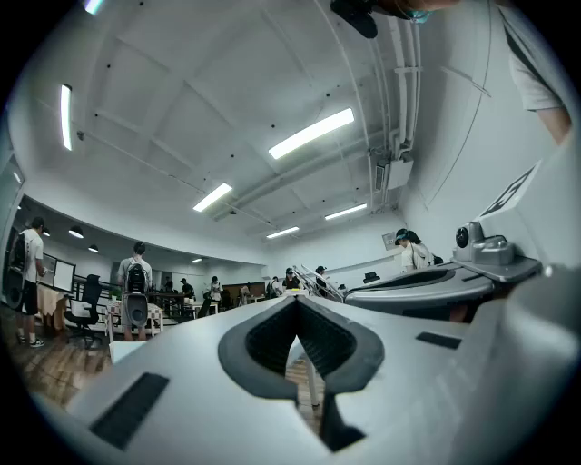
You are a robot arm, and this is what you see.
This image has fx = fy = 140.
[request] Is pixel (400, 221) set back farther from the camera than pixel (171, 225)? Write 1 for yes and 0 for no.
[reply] 1
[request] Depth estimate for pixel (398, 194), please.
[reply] 3.52 m
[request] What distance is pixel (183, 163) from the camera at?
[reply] 2.24 m
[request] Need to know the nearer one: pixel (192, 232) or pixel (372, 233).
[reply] Pixel (192, 232)
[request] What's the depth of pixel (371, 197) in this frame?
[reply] 3.15 m
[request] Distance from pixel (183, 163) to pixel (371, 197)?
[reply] 4.41 m
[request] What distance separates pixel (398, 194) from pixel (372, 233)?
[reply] 1.51 m
